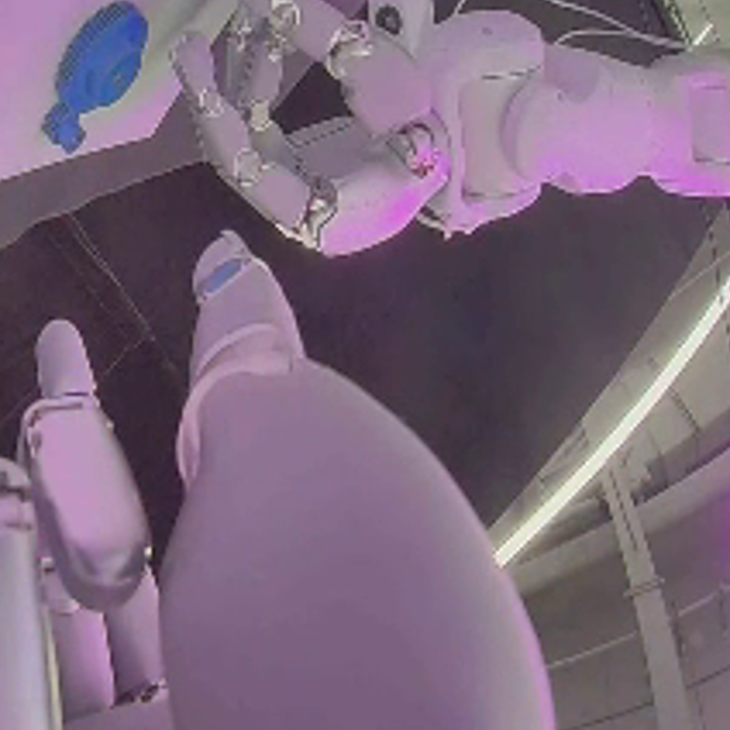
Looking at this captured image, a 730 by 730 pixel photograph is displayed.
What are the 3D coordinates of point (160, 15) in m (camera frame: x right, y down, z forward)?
(-0.117, -0.187, 0.254)

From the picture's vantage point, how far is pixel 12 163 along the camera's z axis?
0.220 m

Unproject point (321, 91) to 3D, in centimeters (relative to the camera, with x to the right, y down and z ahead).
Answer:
(-5.2, -36.4, 74.3)

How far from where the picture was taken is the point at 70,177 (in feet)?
1.010

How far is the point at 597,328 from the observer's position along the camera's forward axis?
98.1cm

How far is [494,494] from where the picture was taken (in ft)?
3.560

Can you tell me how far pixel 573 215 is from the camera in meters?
0.898

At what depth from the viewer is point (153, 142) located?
0.410 m

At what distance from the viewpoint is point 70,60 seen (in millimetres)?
197

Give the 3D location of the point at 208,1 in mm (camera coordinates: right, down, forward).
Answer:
(-95, -213, 290)

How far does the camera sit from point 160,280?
2.645 feet

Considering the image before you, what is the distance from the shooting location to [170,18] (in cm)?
26.7
